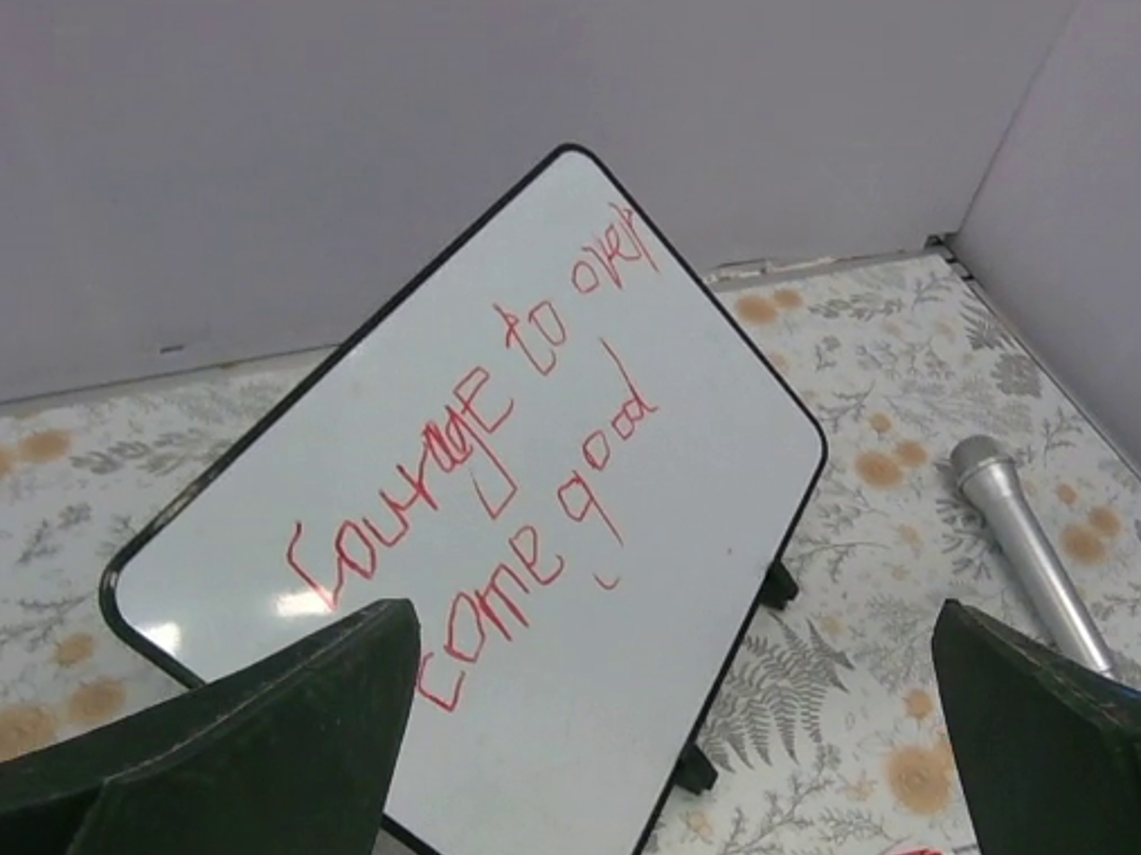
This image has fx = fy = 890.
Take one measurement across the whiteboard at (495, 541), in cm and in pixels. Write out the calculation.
Physical span ~ 29.4 cm
Edge pixels: (325, 362), (688, 744)
Apparent span = sqrt((688 - 325)**2 + (744 - 362)**2) = 527 px
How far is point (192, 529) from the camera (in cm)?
38.0
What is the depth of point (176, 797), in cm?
8.1
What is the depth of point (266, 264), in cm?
64.5
